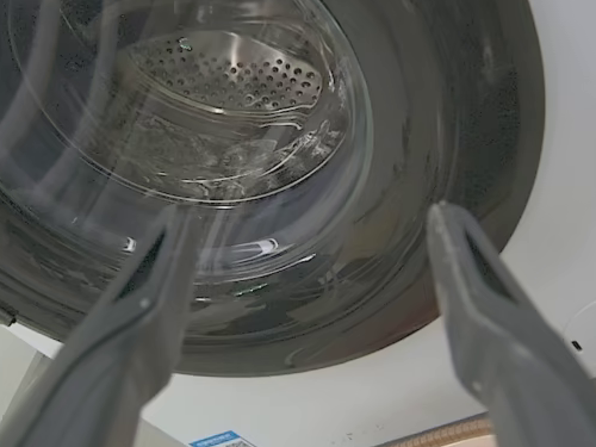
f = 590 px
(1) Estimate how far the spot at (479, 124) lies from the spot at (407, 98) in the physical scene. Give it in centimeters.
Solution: My estimate is 5 cm.
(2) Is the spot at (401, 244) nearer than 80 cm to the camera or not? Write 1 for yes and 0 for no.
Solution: 1
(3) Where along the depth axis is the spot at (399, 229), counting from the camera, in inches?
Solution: Estimated at 17 in.
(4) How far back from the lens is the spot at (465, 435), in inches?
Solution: Around 20 in.
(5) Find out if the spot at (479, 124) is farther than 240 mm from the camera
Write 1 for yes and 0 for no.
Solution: 1
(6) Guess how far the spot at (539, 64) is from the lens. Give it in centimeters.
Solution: 32 cm or so.
